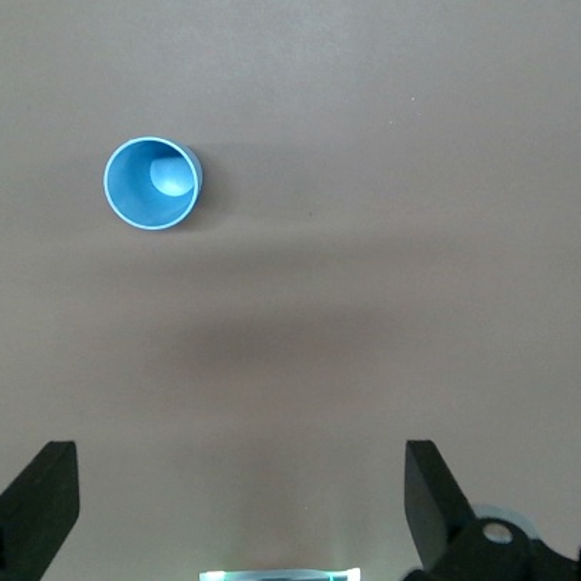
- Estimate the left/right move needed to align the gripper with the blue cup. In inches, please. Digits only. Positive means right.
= -4.7
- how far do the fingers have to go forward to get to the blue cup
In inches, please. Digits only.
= 16.4
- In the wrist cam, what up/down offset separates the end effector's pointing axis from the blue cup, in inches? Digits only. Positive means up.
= +3.7
